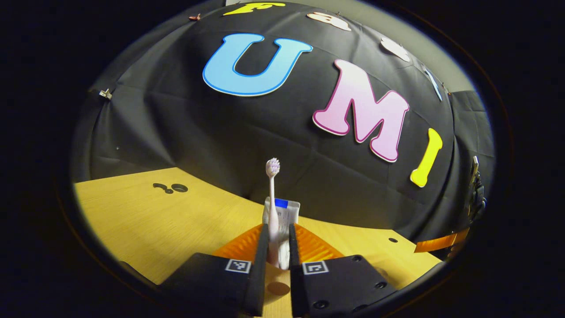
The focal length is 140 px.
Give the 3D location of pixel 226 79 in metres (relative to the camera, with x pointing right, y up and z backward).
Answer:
(-0.161, 0.273, -0.321)

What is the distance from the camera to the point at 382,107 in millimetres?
341

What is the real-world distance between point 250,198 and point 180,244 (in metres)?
0.32

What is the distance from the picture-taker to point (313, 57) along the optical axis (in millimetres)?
308

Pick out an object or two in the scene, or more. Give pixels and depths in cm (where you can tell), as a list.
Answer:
- toothbrush (272,194)
- toothpaste (284,213): 14.4 cm

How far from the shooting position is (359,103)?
342 millimetres

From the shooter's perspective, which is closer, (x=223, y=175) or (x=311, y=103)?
(x=311, y=103)

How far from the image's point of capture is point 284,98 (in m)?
0.35

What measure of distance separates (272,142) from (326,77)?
274mm

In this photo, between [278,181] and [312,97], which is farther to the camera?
[278,181]

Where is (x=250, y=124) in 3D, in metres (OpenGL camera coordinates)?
(-0.086, 0.117, -0.370)

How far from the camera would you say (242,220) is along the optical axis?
327mm

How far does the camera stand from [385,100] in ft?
1.09

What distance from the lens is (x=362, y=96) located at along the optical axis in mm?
336

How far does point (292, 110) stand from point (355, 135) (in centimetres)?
19.7

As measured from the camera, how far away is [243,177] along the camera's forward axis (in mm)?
429

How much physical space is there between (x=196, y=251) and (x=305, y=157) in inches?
14.29

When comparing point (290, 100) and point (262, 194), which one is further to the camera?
point (262, 194)
